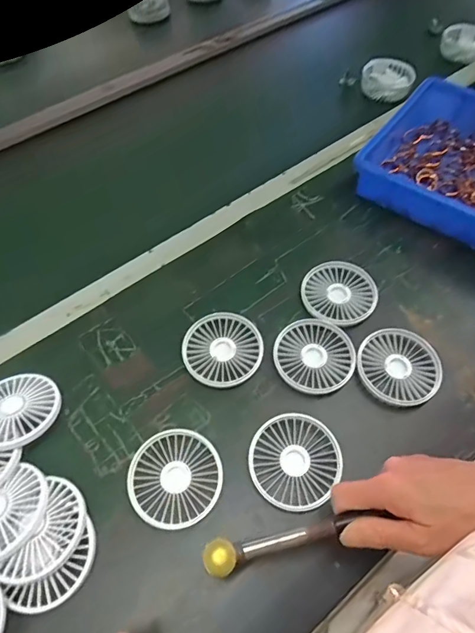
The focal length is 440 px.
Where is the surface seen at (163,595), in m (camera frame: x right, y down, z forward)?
(-0.063, 0.241, 0.376)

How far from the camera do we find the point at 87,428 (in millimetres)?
451

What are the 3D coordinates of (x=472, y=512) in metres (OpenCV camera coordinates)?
(0.171, 0.142, 0.316)

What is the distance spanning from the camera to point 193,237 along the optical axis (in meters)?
0.589

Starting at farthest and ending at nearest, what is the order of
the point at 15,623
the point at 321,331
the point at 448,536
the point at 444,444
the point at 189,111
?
the point at 189,111, the point at 321,331, the point at 444,444, the point at 15,623, the point at 448,536

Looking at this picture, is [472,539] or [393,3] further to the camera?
[393,3]

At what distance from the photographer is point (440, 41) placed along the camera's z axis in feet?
2.880

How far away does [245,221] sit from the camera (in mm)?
588

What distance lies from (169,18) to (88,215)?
482mm

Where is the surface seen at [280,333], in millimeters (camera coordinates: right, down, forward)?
(49, 20, 494)

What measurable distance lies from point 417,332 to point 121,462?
1.148 ft

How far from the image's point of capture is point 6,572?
0.363m

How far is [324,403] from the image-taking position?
1.550 feet

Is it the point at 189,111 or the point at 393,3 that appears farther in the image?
the point at 393,3

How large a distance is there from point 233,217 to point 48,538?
0.420 meters

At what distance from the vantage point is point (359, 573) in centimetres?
38.0

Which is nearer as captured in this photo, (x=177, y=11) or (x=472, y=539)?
(x=472, y=539)

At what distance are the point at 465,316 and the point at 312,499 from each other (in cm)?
29.3

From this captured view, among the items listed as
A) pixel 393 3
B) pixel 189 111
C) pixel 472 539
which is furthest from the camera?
pixel 393 3

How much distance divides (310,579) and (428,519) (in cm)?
12.7

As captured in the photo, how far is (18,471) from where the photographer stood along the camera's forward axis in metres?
0.413

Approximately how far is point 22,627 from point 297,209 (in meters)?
0.540

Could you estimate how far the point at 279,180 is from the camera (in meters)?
0.639
